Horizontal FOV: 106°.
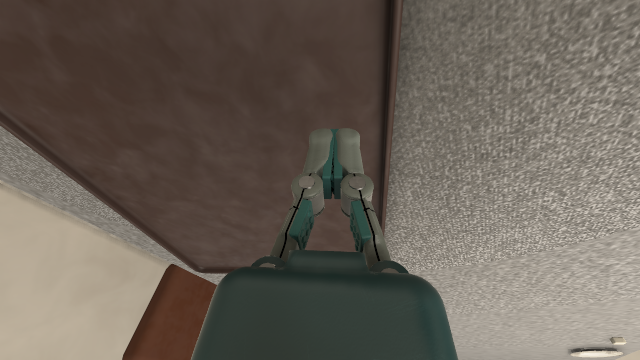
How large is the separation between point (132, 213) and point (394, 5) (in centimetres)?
55.9

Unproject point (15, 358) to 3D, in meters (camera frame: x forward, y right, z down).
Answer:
(1.583, -2.004, 1.175)

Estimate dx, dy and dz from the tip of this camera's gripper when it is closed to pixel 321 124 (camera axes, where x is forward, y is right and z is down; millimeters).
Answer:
(177, -5, -55)

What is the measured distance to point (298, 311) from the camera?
5.3 cm

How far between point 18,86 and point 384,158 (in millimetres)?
450

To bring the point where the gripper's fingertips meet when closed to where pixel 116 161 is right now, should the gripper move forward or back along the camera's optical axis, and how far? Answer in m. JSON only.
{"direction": "forward", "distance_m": 0.252}

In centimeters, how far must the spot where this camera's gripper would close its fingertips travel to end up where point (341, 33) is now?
15.9

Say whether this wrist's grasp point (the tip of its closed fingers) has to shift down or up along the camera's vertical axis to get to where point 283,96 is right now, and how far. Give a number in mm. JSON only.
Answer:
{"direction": "up", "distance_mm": 81}

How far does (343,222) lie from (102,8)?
1.358ft

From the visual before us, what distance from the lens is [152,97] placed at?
0.28 meters

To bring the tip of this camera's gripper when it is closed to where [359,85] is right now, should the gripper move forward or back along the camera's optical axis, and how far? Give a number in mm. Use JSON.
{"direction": "forward", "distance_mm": 137}

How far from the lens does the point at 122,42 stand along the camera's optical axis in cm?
24.0

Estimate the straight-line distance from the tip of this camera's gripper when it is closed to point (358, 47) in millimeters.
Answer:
161

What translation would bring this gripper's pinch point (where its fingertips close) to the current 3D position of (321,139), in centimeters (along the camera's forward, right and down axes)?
(-0.6, -0.6, -0.6)

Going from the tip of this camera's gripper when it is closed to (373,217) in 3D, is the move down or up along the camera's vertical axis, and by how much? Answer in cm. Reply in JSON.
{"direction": "down", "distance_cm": 2.6}

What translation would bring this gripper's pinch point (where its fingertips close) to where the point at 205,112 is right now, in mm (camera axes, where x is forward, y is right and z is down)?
(175, -147, -70)

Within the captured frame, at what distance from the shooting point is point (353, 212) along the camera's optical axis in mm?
87

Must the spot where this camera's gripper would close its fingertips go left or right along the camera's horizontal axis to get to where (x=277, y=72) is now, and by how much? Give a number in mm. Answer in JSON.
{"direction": "left", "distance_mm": 52}

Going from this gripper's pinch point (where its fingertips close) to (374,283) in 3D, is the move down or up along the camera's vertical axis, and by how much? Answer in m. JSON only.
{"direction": "down", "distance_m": 0.037}

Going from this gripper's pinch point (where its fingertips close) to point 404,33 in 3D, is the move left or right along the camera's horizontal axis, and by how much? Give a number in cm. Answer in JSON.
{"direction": "right", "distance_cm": 7.3}
